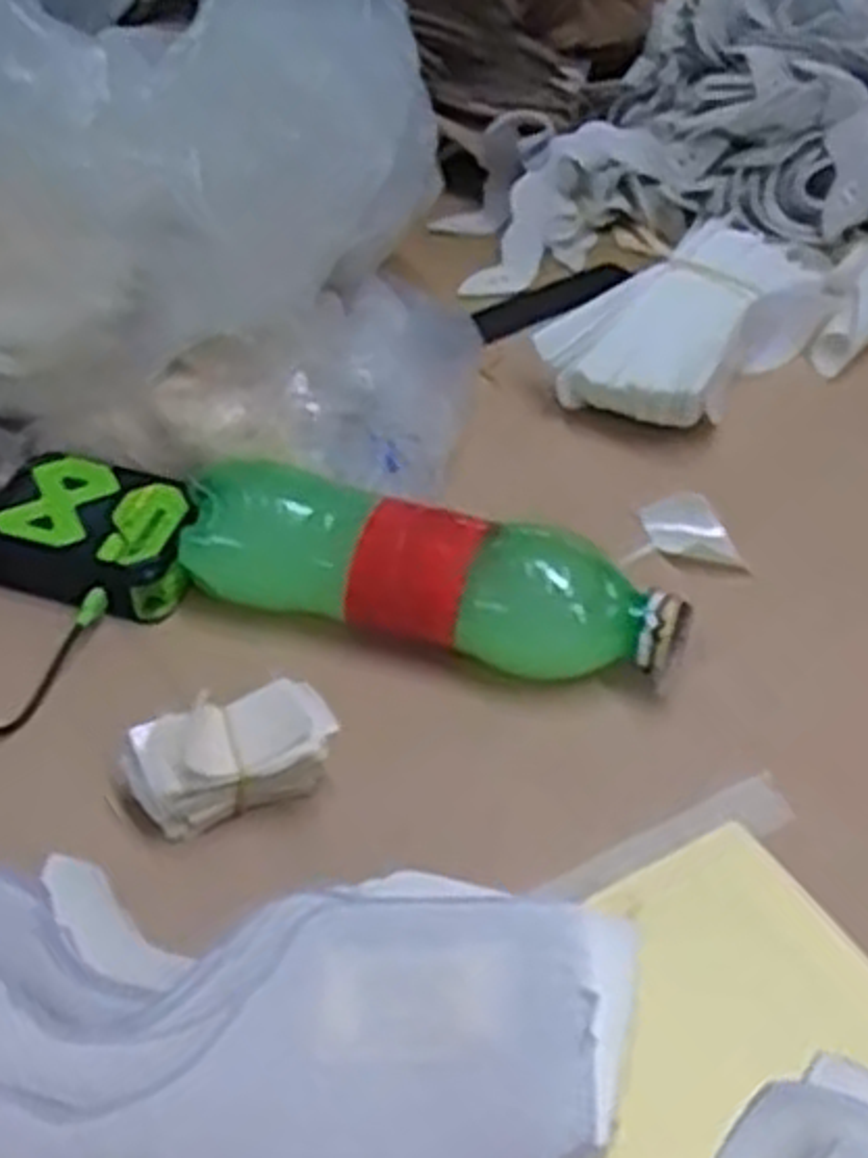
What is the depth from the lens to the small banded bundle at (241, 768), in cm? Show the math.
Opposite edges: (126, 791), (335, 716)
Actual span parallel to the image plane: about 8.1 cm
Span in the image = sqrt((335 - 126)^2 + (791 - 716)^2) = 222 px
Focal length: about 1330 px
Depth = focal length * actual span / span in the image = 1330 * 8.1 / 222 = 48.5 cm
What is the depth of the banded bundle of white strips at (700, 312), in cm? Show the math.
Opposite edges: (562, 407), (797, 257)
Actual span parallel to the image plane: about 14.1 cm
Span in the image = sqrt((797 - 562)^2 + (407 - 257)^2) = 279 px
Depth = focal length * actual span / span in the image = 1330 * 14.1 / 279 = 67.2 cm
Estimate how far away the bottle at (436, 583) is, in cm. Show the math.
Opposite edges: (195, 516), (682, 641)
Actual span parallel to the image plane: about 20.4 cm
Span in the image = sqrt((682 - 195)^2 + (641 - 516)^2) = 503 px
Depth = focal length * actual span / span in the image = 1330 * 20.4 / 503 = 53.9 cm
